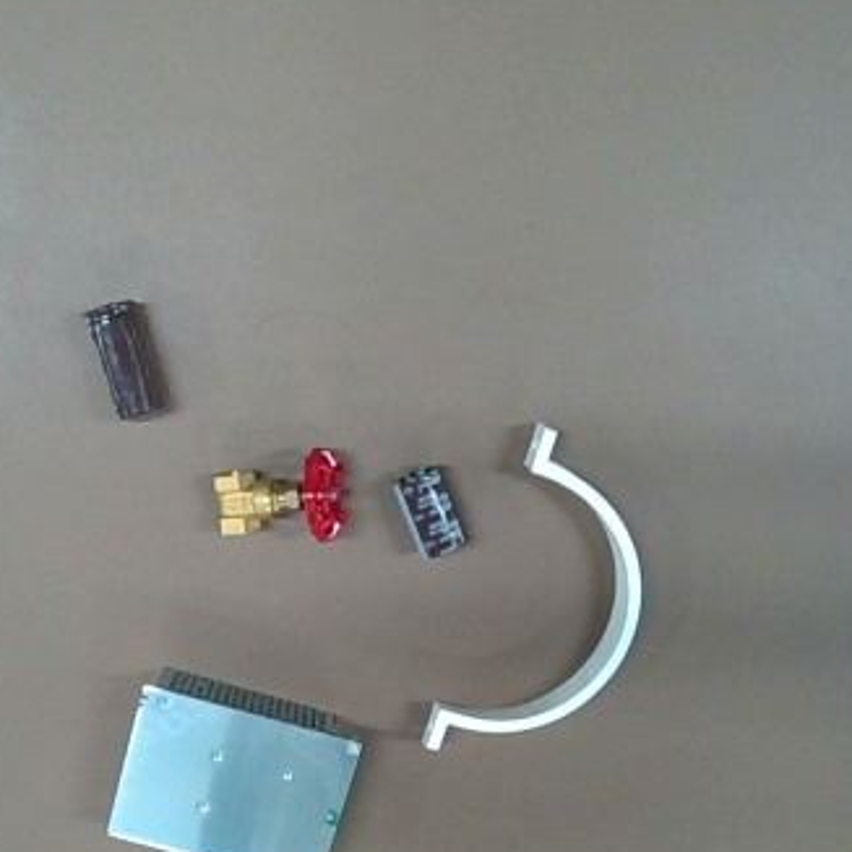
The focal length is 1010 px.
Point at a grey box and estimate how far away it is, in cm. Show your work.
Position in the image: (233, 775)
Edge pixels: (129, 748), (343, 807)
Size in pixels = √((343 − 129)² + (807 − 748)²) = 222 px
True size ≈ 12.9 cm
Distance = focal length × true size ÷ size in pixels = 1010 × 12.9 ÷ 222 = 58.7 cm
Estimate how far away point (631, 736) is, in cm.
61.5
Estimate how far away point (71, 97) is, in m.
0.546
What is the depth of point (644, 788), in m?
0.622
